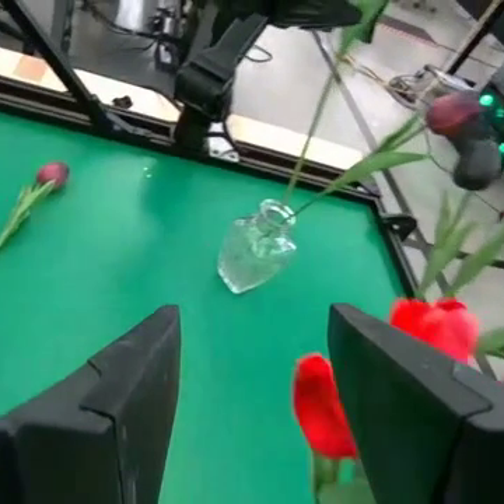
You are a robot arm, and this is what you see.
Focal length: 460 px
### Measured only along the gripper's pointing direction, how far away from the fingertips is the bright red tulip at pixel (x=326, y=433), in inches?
2.1 inches.

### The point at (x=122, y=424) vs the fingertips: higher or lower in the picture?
Lower.

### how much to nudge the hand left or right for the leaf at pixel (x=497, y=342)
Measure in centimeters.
22.2 centimeters right.

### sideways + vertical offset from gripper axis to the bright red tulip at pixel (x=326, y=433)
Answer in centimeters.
3.9 centimeters right / 8.3 centimeters down.

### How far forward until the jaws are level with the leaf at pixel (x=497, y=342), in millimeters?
217 millimeters.

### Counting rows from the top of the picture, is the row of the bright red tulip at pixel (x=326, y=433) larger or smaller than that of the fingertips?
Larger.

